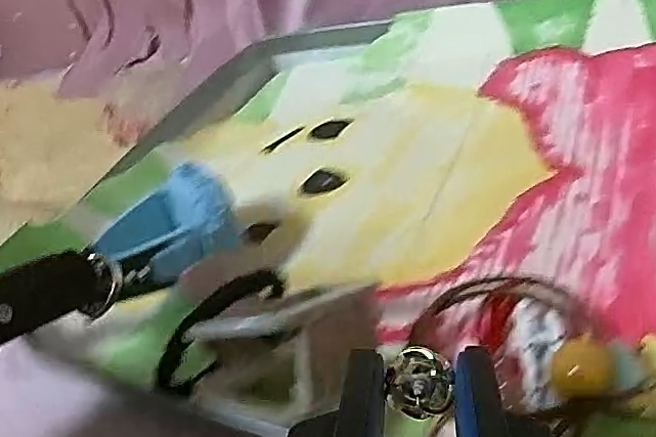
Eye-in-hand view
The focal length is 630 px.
To fit around the yellow bead, the fingers should spread 0.7in.
